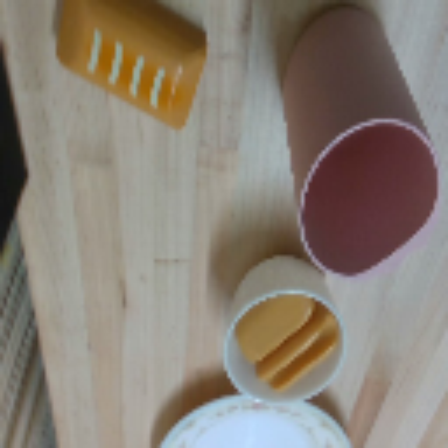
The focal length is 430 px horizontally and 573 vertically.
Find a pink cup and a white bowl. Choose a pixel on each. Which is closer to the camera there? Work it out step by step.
Pink cup: pixel (341, 183), depth ≈ 29.5 cm
White bowl: pixel (232, 421), depth ≈ 49.7 cm
Compare the depths: 29.5 < 49.7
Closer to the camera: pink cup
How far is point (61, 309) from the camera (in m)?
0.424
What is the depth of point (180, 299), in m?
0.418
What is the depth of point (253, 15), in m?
0.290
